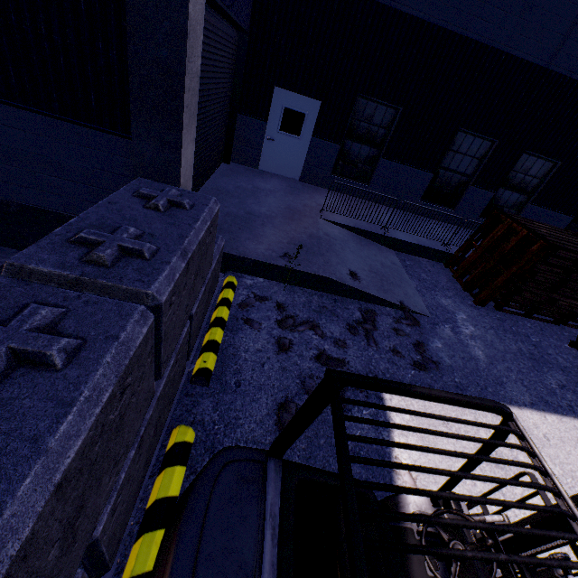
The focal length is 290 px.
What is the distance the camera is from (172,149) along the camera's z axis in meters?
4.14

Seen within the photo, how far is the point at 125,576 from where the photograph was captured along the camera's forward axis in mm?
2088

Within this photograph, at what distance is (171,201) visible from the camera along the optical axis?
9.59ft

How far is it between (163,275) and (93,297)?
45cm

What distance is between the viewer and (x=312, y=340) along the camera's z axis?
15.3 feet

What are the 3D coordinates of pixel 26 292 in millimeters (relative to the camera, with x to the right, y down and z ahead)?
(-1473, 18, 1622)

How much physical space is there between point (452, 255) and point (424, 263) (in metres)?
0.97

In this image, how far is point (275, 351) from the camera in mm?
4266

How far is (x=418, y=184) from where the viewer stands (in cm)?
1041

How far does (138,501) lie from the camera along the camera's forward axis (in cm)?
258

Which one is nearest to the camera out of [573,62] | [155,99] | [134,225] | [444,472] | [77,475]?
[444,472]

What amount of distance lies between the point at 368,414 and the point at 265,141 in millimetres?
9062

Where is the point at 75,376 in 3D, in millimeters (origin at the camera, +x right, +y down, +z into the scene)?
(-980, 400, 1326)

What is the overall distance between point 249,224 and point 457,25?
26.5 ft

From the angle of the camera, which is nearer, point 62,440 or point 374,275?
point 62,440

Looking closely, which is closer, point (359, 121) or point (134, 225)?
point (134, 225)

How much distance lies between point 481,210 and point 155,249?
12336 millimetres

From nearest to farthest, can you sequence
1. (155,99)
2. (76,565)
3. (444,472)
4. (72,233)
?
1. (444,472)
2. (76,565)
3. (72,233)
4. (155,99)

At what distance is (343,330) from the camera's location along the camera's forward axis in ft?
16.7

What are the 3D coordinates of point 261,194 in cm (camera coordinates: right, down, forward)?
(-79, -270, 827)

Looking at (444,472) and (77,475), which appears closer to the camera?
(444,472)

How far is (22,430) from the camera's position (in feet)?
3.64

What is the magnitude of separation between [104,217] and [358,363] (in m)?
3.82
